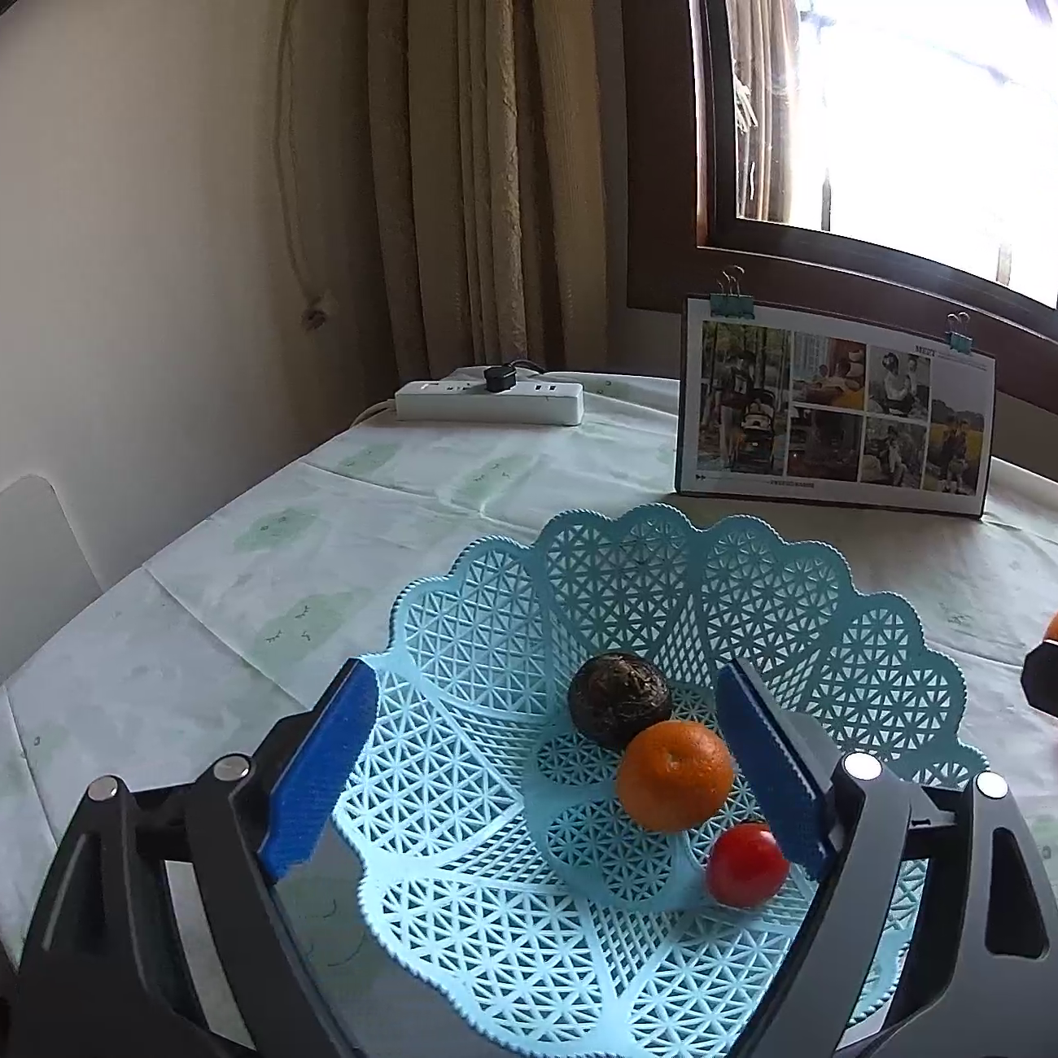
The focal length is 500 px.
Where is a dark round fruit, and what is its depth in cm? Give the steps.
Pixel: (619, 698)
Edges: (574, 726), (657, 669)
Span in pixels = √((657 − 574)² + (726 − 669)²) = 101 px
True span ≈ 3.9 cm
Depth = focal length × true span ÷ span in pixels = 500 × 3.9 ÷ 101 = 19.3 cm
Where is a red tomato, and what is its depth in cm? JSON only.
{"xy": [745, 865], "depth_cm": 12.0}
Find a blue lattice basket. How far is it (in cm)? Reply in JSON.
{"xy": [630, 570], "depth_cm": 23.0}
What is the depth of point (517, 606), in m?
0.214
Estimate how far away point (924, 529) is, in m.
0.307
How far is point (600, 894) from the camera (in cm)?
13.5
